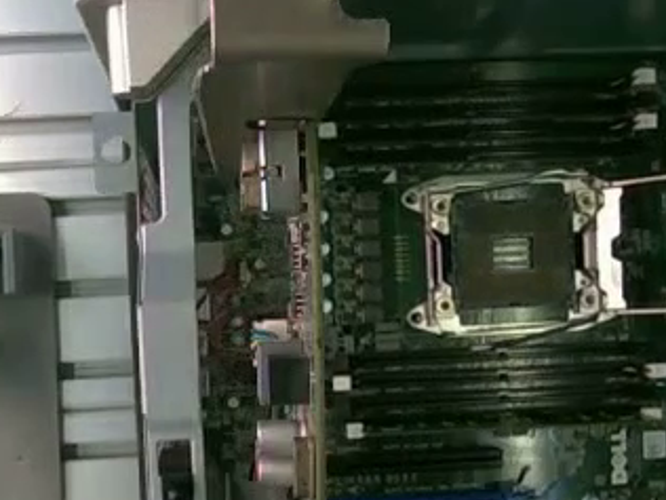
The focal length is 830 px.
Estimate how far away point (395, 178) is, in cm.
38.9
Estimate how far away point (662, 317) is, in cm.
39.6
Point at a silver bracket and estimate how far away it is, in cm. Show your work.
Pixel: (285, 43)
Edge pixels: (211, 55), (384, 55)
Span in the image = 384 - 211 = 173 px
Physical span: about 2.6 cm
Distance = focal length * physical span / span in the image = 830 * 2.6 / 173 = 12.5 cm
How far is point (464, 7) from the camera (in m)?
0.314
